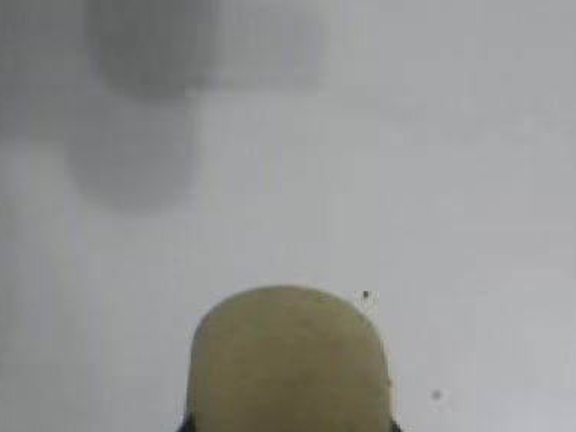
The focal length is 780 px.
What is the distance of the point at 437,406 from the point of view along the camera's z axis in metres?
0.271

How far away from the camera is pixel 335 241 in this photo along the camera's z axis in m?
0.268

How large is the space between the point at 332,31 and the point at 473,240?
86 millimetres

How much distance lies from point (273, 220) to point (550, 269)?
97mm

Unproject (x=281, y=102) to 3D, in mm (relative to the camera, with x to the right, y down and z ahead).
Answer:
(-2, -39, 268)

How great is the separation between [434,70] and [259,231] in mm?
81

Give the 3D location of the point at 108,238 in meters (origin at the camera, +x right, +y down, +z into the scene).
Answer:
(-0.063, 0.008, 0.272)

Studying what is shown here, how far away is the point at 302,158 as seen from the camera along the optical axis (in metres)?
0.268

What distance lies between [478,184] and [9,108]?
0.163 m

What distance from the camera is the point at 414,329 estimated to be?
269 mm

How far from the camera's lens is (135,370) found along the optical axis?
273mm

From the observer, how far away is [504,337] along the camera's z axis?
0.270m

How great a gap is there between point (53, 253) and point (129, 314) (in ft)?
0.111

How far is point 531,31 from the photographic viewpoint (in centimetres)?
26.5

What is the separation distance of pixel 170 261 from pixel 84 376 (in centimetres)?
5.2

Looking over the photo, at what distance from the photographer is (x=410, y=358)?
26.9 cm

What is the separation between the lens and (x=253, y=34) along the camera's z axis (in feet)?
0.875

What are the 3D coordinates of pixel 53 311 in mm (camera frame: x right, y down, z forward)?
(-83, 34, 274)
